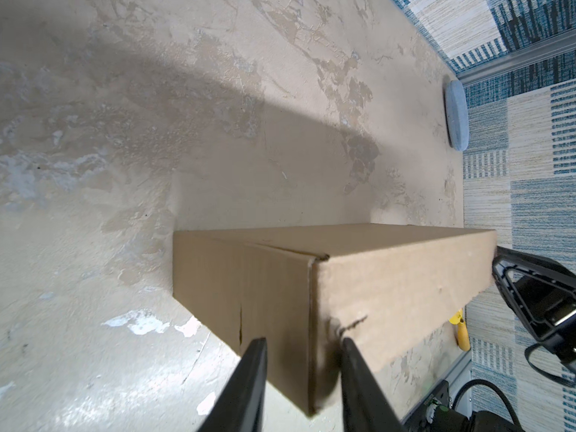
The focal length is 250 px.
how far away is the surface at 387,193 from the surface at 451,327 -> 42.7 cm
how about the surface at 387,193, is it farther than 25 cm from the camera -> yes
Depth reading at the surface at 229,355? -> 24.1 cm
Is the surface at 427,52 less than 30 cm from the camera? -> no
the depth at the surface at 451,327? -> 61.5 cm
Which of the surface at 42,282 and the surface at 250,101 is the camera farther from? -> the surface at 250,101
